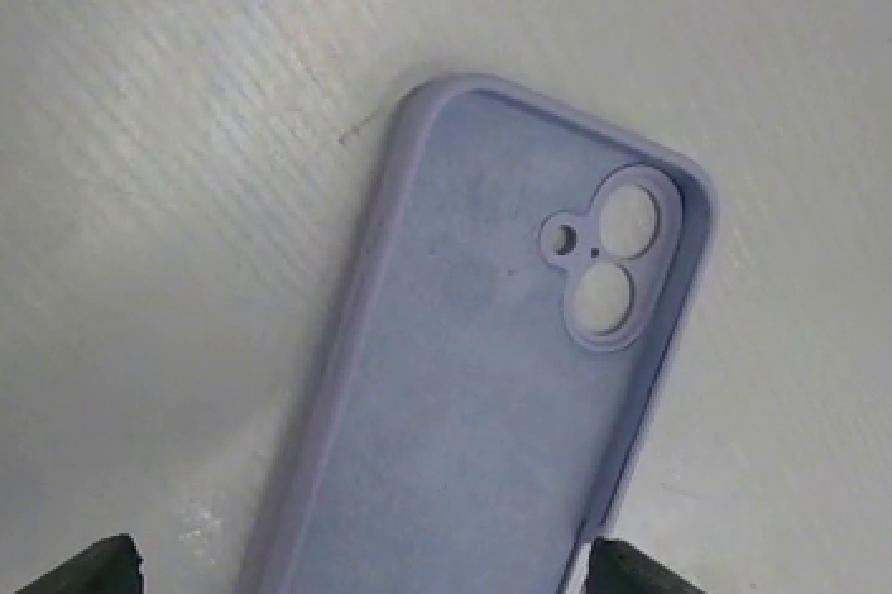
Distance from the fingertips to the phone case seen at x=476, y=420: 8cm.
